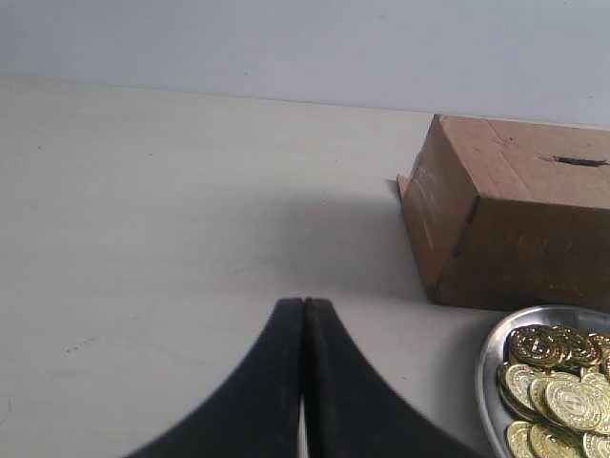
### Relative to where the hand is now, is the box at (515,230) left or right? Reply in plain English.
Right.

### Tell me whether the jaws would still fall short of the box at (515,230) once pushed 10 in along their axis.
no

